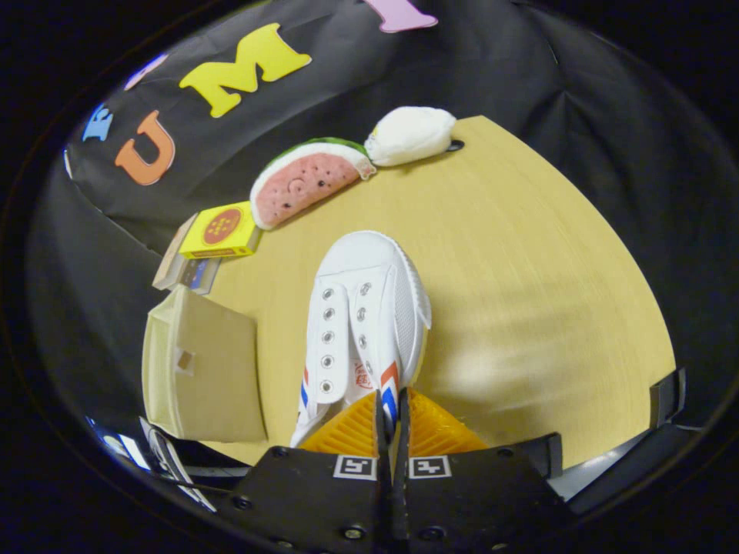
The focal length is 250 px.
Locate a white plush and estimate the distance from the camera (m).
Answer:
(410,135), 0.381 m

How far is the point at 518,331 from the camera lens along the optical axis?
0.228m

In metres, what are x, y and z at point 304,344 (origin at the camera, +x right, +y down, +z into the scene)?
(-0.099, 0.113, 0.348)

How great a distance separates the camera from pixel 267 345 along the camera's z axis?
38.3cm

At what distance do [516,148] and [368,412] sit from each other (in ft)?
1.845

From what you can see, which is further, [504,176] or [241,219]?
[241,219]

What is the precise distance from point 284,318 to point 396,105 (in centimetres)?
68.8

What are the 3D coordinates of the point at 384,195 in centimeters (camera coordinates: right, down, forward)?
(2.5, -17.8, 45.1)

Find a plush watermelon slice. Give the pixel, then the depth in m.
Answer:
(309, 181), 0.462 m

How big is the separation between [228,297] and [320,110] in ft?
2.044

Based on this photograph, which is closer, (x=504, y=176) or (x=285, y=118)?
(x=504, y=176)

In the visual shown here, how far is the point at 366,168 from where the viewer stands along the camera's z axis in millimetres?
471

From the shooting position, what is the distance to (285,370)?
33.9cm

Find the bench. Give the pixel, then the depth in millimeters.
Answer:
(532, 292), 242 millimeters

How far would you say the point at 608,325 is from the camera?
0.565 ft

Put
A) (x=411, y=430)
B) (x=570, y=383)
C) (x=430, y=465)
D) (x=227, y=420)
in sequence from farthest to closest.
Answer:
1. (x=227, y=420)
2. (x=570, y=383)
3. (x=411, y=430)
4. (x=430, y=465)

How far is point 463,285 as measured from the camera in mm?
289

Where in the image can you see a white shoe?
[362,315]

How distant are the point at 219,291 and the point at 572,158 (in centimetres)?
120.8

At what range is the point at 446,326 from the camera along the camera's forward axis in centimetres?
27.1

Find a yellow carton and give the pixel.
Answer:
[220, 231]

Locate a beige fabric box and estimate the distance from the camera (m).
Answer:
(205, 373), 0.269 m

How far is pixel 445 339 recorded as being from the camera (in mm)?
264
